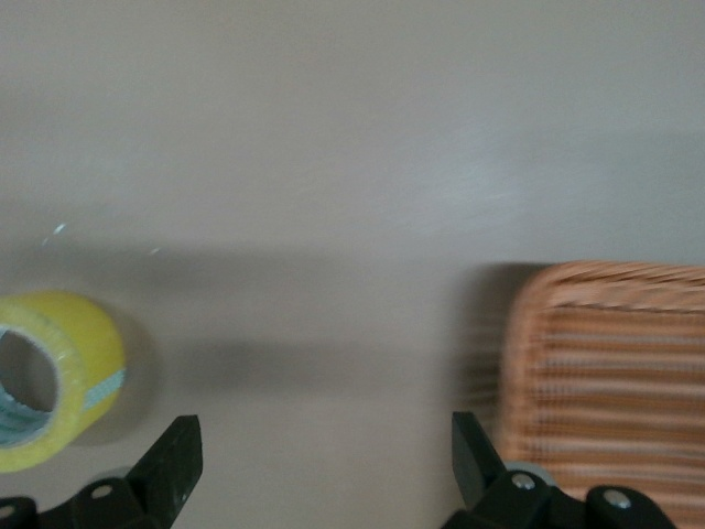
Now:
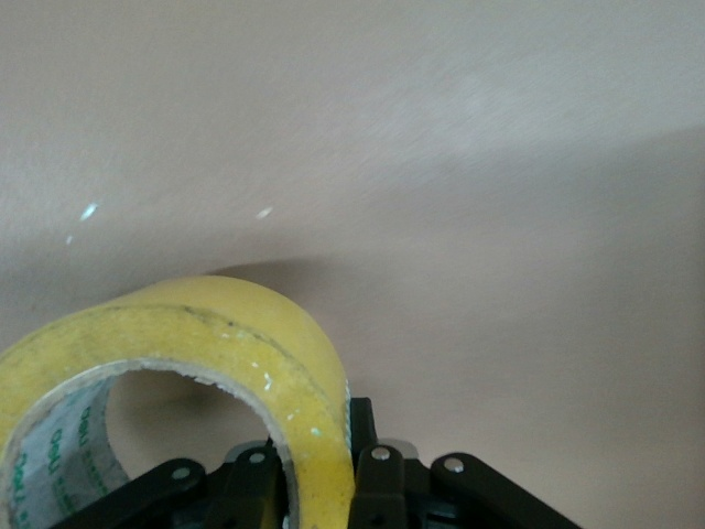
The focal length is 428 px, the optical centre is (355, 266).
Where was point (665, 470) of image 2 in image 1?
[388, 481]
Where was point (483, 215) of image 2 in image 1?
[282, 277]
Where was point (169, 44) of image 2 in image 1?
[121, 147]
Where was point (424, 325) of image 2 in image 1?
[234, 336]
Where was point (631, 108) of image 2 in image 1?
[390, 234]
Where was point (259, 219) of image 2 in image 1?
[148, 250]
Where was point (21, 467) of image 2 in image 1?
out of view
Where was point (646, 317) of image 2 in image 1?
[385, 370]
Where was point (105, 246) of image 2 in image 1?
[62, 244]
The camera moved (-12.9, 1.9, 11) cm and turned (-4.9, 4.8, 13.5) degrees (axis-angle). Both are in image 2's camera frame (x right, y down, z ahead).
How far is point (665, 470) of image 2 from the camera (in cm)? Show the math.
Match in image 1: (388, 481)
Lens distortion: small
With the camera's turn undone = (388, 481) rotated by (4.9, -4.8, -13.5) degrees = (395, 427)
Disparity in x = 395 − 665 = -270 px
Pixels from centre = 395 − 355 = 40 px
Depth = (focal length × move right − pixels from centre × move ahead) ÷ disparity = (428 × (-12.9) − 40 × 11) ÷ (-270) = (-5521.2 − 440) ÷ (-270) = -5961.2 ÷ (-270) = 22.1 cm
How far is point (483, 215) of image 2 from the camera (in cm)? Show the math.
Match in image 1: (282, 277)
Lens distortion: small
With the camera's turn undone = (282, 277) rotated by (4.9, -4.8, -13.5) degrees = (245, 262)
Disparity in x = 245 − 483 = -238 px
Pixels from centre = 245 − 355 = -110 px
Depth = (focal length × move right − pixels from centre × move ahead) ÷ disparity = (428 × (-12.9) − (-110) × 11) ÷ (-238) = (-5521.2 − (-1210)) ÷ (-238) = -4311.2 ÷ (-238) = 18.1 cm
